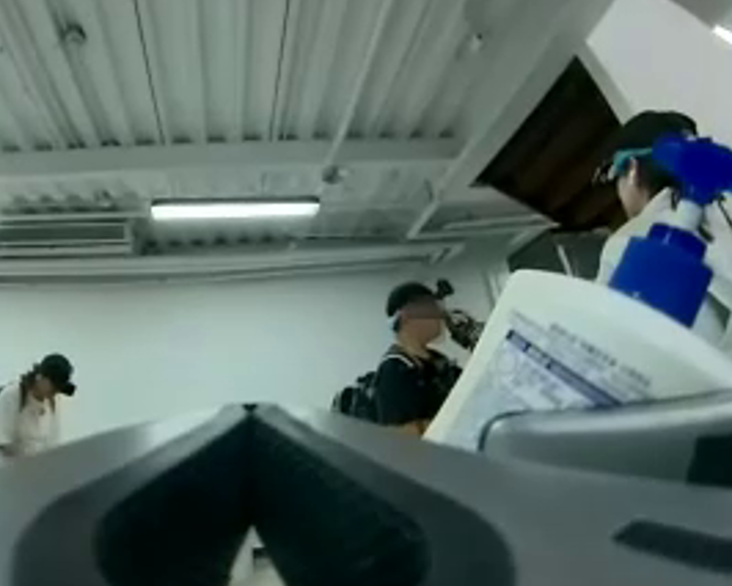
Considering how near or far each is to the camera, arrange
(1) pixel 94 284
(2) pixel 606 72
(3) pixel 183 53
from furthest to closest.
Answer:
(1) pixel 94 284 > (2) pixel 606 72 > (3) pixel 183 53

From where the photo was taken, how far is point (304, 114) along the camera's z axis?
241.9 centimetres

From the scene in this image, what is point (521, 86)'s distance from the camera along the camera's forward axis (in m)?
2.268

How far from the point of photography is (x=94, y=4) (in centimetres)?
128.8

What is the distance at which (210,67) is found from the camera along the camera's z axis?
1872mm

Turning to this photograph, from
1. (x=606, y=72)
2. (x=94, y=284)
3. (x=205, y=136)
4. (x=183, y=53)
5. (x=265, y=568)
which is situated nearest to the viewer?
(x=183, y=53)

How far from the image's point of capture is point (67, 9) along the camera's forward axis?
4.148ft

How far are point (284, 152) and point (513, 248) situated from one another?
335.7 cm

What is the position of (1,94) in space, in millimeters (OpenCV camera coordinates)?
(-2005, -1049, 1545)

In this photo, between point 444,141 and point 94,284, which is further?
point 94,284

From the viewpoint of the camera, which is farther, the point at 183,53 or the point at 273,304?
the point at 273,304

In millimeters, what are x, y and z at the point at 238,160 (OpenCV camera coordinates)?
(-798, -835, 2451)

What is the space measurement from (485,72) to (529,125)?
23.13 inches

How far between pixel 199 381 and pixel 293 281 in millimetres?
1307

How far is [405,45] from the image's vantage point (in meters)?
2.062

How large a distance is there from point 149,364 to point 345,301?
1.960 meters

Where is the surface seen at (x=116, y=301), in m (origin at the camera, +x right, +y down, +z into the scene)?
(-2.317, 0.159, 3.485)

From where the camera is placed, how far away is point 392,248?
3948 mm

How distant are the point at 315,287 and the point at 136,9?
306.0 cm

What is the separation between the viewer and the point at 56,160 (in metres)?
2.060

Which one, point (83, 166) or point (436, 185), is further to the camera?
point (436, 185)

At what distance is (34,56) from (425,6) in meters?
2.074

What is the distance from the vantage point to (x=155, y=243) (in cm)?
371.1
